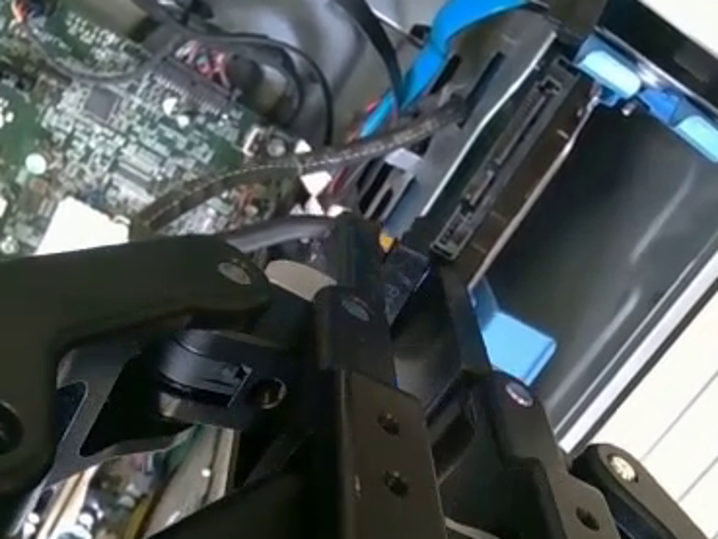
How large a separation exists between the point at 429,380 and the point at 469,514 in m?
0.03

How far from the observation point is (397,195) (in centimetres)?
26.0

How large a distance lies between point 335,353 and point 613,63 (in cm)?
12.4

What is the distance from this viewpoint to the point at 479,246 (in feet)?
0.72

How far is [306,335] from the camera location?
11.3 centimetres

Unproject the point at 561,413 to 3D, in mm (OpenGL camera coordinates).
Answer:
(62, -45, -235)

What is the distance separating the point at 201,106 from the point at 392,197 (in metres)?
0.11

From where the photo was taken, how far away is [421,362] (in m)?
0.14

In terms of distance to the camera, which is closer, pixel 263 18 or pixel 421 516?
pixel 421 516

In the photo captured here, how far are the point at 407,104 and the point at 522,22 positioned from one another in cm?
5.2

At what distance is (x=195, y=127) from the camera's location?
33.2 centimetres

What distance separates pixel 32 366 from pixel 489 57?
178 mm

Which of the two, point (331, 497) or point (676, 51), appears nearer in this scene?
point (331, 497)

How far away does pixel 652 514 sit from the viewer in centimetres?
10.8

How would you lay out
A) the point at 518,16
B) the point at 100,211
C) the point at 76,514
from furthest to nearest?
1. the point at 76,514
2. the point at 100,211
3. the point at 518,16

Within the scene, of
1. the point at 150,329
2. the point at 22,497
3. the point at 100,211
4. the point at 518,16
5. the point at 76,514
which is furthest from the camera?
the point at 76,514

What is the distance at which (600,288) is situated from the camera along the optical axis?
0.827ft

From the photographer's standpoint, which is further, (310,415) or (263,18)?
(263,18)

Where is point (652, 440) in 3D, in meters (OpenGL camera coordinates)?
(0.163, -0.095, -0.421)

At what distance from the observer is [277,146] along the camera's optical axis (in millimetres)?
336

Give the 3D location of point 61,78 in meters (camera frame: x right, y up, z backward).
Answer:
(-0.123, 0.078, -0.322)

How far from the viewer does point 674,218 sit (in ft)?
0.78

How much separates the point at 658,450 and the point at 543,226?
0.19m
